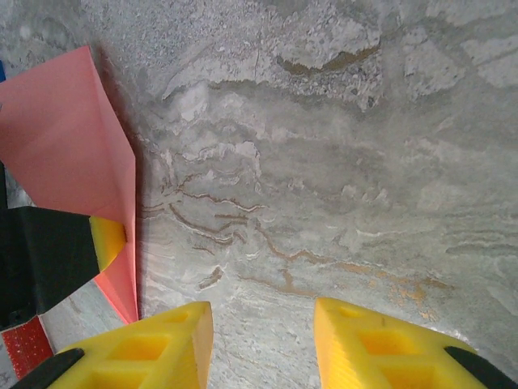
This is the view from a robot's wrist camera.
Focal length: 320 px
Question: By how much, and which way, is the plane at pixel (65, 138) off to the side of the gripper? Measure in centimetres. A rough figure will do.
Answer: Left by 15 centimetres

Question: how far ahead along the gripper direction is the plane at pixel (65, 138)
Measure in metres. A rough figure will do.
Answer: Approx. 0.17 metres

